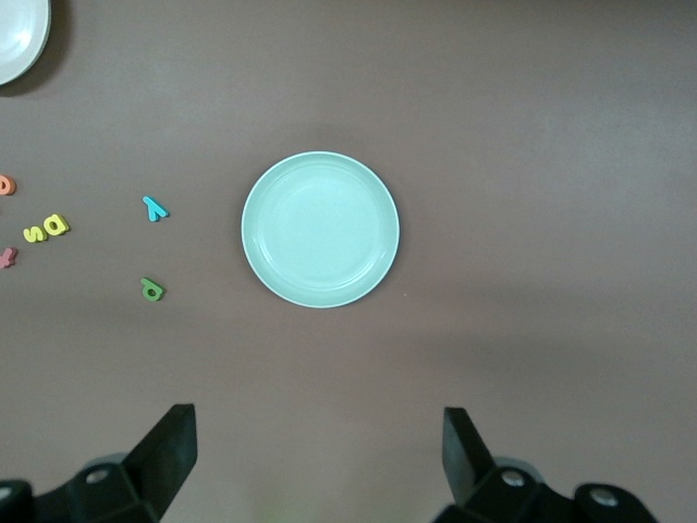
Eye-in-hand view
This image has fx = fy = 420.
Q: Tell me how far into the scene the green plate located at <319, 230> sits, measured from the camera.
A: Around 55.1 cm.
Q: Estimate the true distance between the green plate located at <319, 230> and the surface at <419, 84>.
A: The distance is about 22.0 cm.
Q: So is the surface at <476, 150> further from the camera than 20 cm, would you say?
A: yes
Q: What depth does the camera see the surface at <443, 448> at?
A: Maybe 15.0 cm.
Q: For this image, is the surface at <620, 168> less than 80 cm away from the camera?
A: yes
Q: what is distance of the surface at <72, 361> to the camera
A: Estimated at 60.0 cm.
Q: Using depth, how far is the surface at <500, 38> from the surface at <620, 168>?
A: I'd say 22.5 cm.
